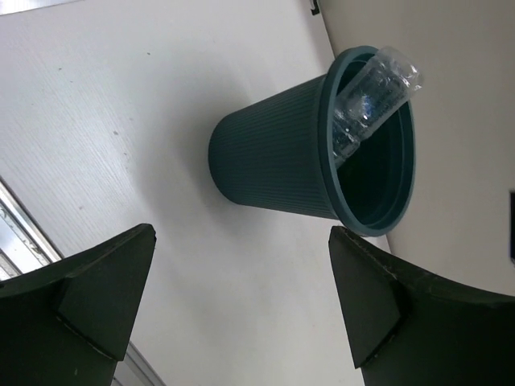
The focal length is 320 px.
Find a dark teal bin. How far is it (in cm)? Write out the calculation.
Position in the image: (270, 149)
Edge pixels: (284, 92), (362, 234)
Size in the image = √((362 - 284)² + (234 - 92)²) = 162 px
Real size ≈ 19.7 cm
Distance = focal length · real size / size in the image = 320 · 19.7 / 162 = 38.9 cm
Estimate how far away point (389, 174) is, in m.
0.470
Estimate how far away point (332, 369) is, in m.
0.756
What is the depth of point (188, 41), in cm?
47.9
